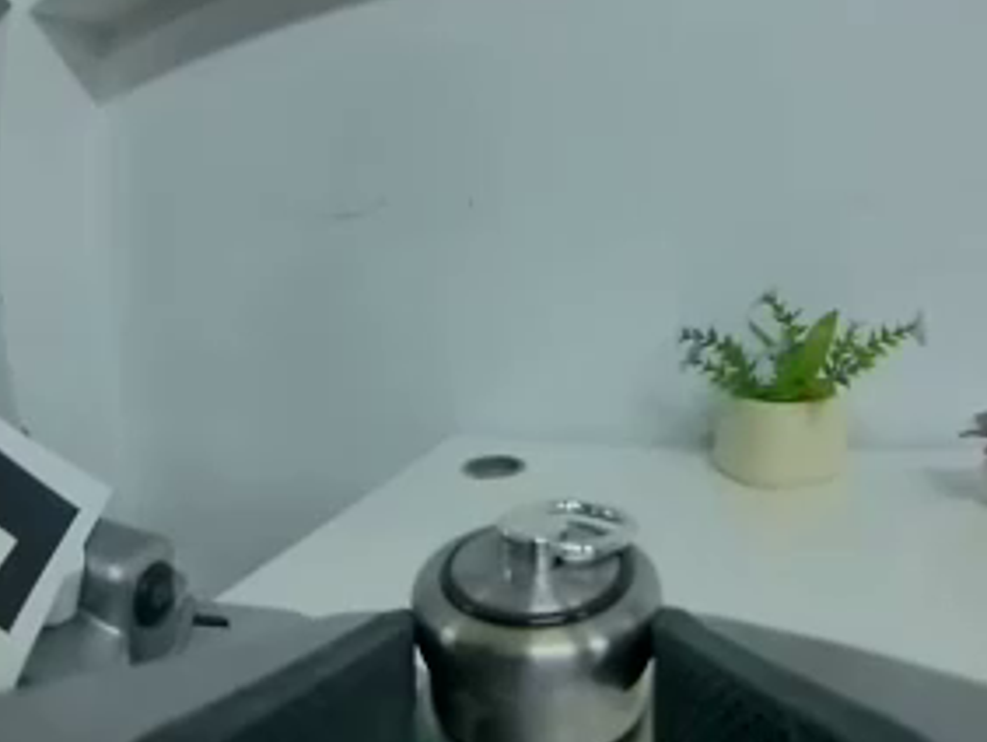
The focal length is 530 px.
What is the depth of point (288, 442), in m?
0.742
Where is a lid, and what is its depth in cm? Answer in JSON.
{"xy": [554, 561], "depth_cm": 10.8}
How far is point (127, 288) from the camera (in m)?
0.803
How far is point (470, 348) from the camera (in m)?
0.638
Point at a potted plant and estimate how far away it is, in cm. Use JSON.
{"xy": [778, 432], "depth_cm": 43.8}
